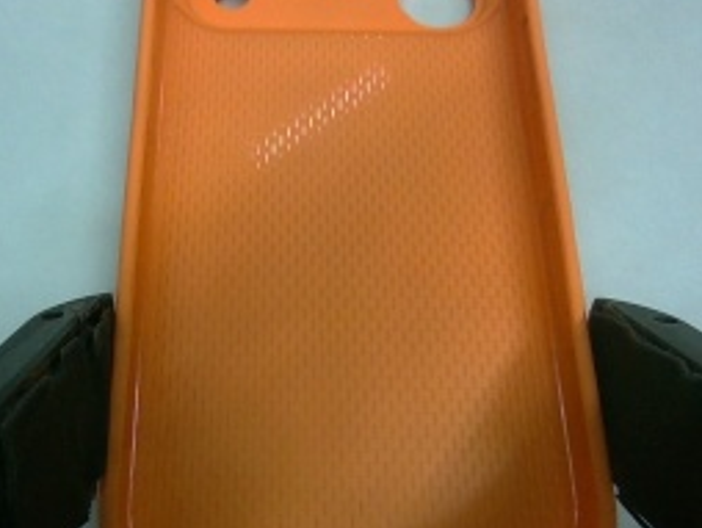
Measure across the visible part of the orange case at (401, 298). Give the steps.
Actual size ≈ 7.0 cm
Edges: (120, 298), (581, 298)
Size in the image = 581 - 120 = 461 px
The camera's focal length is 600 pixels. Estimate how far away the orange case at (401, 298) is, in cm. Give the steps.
Depth = focal length · actual size / size in the image = 600 · 7.0 / 461 = 9.1 cm
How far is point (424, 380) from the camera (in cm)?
9.2
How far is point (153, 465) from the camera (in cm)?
8.9
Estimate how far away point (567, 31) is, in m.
0.12
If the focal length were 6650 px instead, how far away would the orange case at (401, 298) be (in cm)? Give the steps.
Depth = focal length · actual size / size in the image = 6650 · 7.0 / 461 = 101.0 cm
